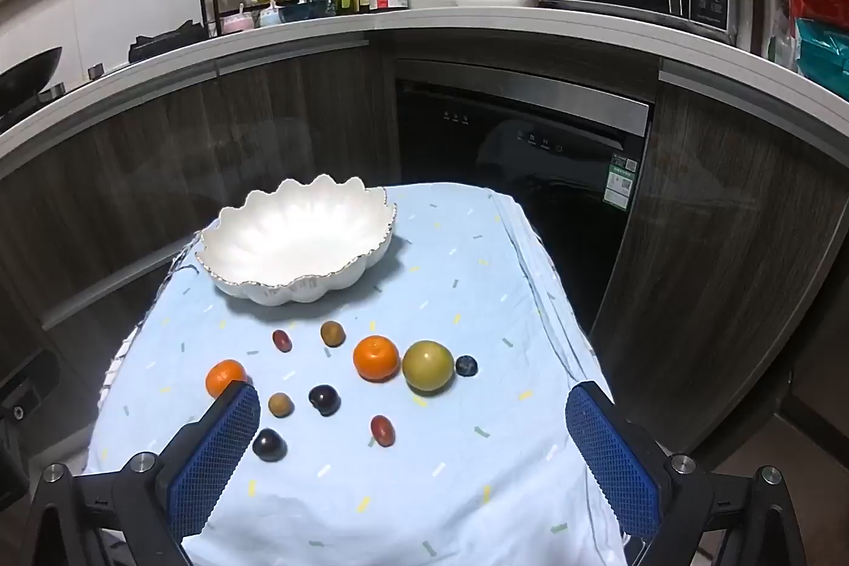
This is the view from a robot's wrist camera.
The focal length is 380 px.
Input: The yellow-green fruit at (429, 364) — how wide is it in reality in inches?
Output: About 1.8 in
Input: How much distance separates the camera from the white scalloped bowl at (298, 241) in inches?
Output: About 22.2 in
